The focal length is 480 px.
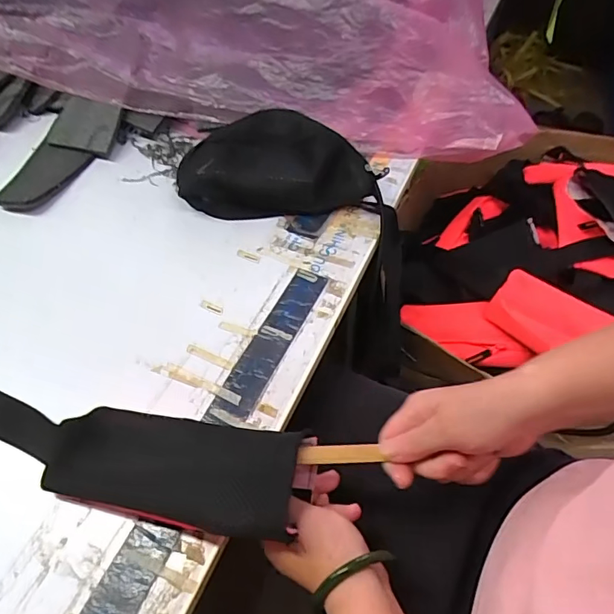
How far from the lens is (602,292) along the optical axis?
2.246 ft

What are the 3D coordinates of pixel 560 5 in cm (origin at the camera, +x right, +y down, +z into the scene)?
(68.1, -81.3, 130.0)

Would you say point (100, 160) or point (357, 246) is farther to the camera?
point (100, 160)

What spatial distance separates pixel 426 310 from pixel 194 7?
1.986 ft

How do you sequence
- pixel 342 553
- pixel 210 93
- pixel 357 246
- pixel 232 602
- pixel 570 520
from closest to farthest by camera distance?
pixel 570 520 → pixel 342 553 → pixel 232 602 → pixel 357 246 → pixel 210 93

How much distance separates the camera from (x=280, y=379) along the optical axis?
1.569 feet

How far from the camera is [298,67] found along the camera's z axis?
2.252ft

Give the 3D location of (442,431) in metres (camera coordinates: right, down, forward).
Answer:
(0.097, 0.089, 0.347)

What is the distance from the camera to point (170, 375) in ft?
1.60

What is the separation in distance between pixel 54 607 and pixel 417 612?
285mm

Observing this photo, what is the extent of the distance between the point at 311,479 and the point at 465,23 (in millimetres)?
711

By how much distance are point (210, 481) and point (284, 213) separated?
0.35 m

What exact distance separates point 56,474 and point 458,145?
0.62 metres

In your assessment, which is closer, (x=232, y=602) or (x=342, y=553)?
(x=342, y=553)

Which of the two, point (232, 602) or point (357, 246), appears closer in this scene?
point (232, 602)

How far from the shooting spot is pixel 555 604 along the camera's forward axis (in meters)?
0.26

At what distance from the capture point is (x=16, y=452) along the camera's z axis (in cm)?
44.3

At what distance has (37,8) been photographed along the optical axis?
0.73 metres

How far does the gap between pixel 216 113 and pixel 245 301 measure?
11.80 inches

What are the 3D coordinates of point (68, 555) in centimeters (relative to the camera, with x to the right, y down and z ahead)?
(-19.4, 20.2, 39.3)

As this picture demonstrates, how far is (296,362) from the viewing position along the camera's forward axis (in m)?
0.49

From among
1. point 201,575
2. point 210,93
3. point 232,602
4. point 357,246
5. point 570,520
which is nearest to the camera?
point 570,520

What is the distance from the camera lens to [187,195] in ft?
1.97
